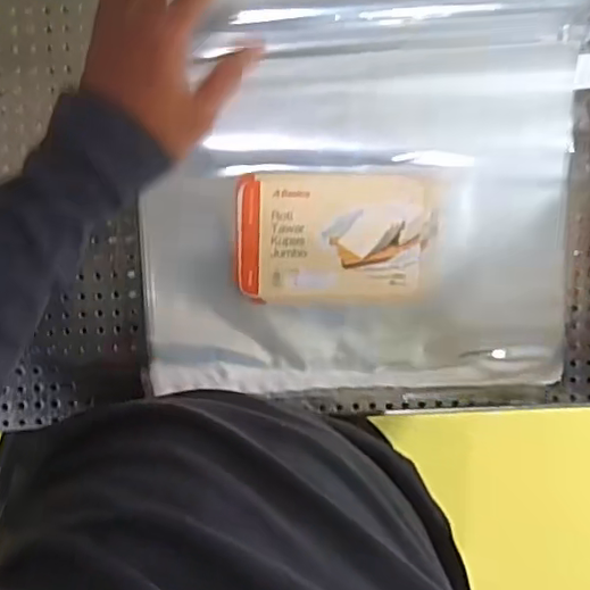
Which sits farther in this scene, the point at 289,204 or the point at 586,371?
the point at 586,371

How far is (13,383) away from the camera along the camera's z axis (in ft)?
1.540

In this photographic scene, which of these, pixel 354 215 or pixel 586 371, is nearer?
pixel 354 215

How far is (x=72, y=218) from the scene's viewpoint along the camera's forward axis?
1.062 ft

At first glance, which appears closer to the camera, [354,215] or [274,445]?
[274,445]

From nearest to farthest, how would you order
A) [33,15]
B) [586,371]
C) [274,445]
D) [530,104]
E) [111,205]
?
1. [111,205]
2. [274,445]
3. [33,15]
4. [530,104]
5. [586,371]

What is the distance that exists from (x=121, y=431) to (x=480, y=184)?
1.006 ft

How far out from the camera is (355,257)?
0.492 m

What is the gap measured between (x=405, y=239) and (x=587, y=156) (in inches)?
5.60

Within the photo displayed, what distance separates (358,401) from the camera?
52.9 centimetres

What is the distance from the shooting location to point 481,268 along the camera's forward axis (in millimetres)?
511

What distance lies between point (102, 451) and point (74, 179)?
0.608 feet

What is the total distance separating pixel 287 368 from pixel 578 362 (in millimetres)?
227

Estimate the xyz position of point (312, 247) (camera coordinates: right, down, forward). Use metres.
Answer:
(0.008, -0.036, 0.484)

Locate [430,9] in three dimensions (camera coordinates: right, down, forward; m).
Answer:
(0.088, -0.198, 0.462)

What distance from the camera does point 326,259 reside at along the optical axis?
48.8cm

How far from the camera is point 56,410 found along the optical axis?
0.481 m

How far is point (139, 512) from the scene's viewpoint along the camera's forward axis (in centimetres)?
34.1

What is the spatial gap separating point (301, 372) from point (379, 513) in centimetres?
15.2

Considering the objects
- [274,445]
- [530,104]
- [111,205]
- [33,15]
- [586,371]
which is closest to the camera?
[111,205]

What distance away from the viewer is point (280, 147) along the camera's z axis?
45.9 centimetres

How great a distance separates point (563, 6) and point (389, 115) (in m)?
0.141

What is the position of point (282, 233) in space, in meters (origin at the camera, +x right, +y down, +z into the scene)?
(-0.013, -0.046, 0.478)
